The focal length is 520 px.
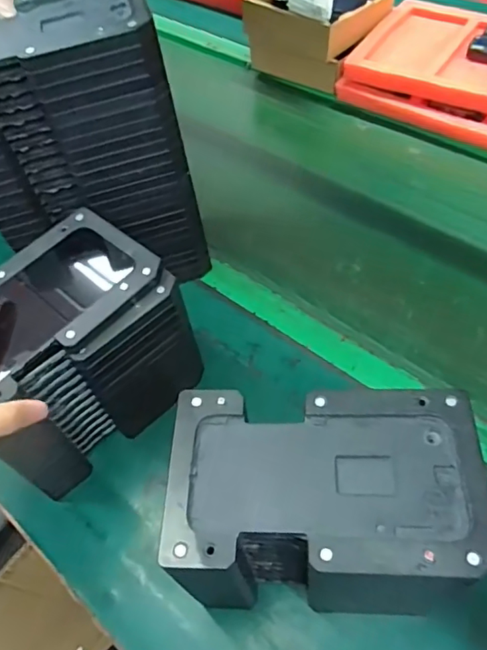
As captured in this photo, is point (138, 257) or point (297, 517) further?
point (138, 257)

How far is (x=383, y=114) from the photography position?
30.02 inches

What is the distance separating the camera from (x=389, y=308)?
580mm

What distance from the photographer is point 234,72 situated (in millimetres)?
891

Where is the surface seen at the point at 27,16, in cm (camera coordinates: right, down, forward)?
(-17.9, -25.5, 43.5)

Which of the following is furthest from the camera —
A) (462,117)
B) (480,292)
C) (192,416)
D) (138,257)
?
(462,117)

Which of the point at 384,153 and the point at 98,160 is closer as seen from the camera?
the point at 98,160

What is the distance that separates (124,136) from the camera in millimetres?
453

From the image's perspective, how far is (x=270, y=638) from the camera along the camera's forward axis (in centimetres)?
40.1

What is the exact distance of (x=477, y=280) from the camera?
595 millimetres

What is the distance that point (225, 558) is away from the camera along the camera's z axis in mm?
291

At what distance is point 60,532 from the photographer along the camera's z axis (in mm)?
466

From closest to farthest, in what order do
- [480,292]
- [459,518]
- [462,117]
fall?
[459,518], [480,292], [462,117]

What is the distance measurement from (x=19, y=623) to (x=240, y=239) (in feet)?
1.765

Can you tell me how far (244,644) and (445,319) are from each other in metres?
0.374

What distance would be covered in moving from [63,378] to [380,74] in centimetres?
61.2

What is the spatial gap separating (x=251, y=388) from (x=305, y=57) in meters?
0.531

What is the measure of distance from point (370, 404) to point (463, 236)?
38.2cm

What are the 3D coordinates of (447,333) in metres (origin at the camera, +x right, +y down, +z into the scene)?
(0.218, 0.009, 0.559)

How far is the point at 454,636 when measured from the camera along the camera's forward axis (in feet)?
1.333

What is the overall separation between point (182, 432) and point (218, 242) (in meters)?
0.357

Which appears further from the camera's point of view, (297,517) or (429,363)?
(429,363)

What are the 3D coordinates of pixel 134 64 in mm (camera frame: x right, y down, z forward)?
(-84, -203, 410)
